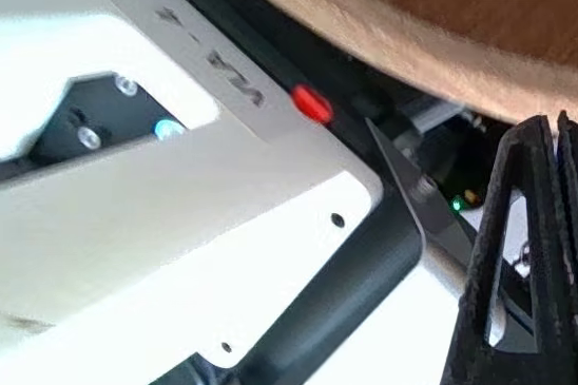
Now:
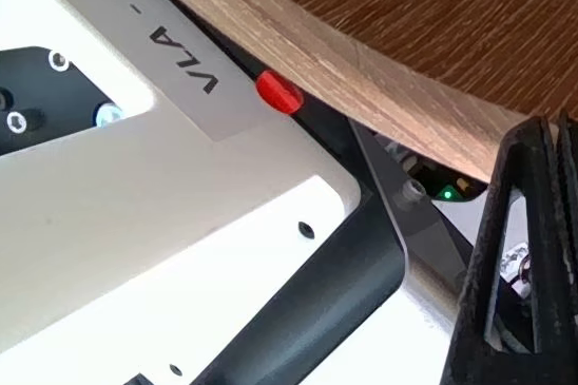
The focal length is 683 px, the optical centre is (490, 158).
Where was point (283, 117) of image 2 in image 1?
[317, 126]
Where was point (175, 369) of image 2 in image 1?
[226, 346]
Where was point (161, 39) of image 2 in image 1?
[216, 61]
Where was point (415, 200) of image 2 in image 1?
[429, 194]
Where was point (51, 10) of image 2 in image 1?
[131, 39]
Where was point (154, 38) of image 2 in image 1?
[210, 61]
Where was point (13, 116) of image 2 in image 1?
[87, 135]
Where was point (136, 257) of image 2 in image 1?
[213, 220]
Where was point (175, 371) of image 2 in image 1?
[226, 348]
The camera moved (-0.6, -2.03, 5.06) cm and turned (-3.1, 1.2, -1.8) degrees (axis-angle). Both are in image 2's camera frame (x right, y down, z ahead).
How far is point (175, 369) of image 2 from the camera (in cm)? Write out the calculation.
Same point in image 1: (226, 346)
Lens distortion: small
Without the rotation = (226, 346) rotated by (3.1, -1.2, 1.8) degrees = (208, 300)
Disparity in y = 300 − 369 = -69 px
Pixels from centre = 300 − 158 = 142 px
Depth = (focal length × move down − pixels from centre × move ahead) ÷ disparity = (683 × (-2.03) − 142 × 5.06) ÷ (-69) = (-1386.49 − 718.52) ÷ (-69) = -2105.01 ÷ (-69) = 30.5 cm
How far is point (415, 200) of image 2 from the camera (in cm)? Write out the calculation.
Same point in image 1: (429, 194)
Lens distortion: small
Without the rotation = (429, 194) rotated by (3.1, -1.2, 1.8) degrees = (414, 155)
Disparity in y = 155 − 200 = -45 px
Pixels from centre = 155 − 158 = -3 px
Depth = (focal length × move down − pixels from centre × move ahead) ÷ disparity = (683 × (-2.03) − (-3) × 5.06) ÷ (-45) = (-1386.49 − (-15.18)) ÷ (-45) = -1371.31 ÷ (-45) = 30.5 cm
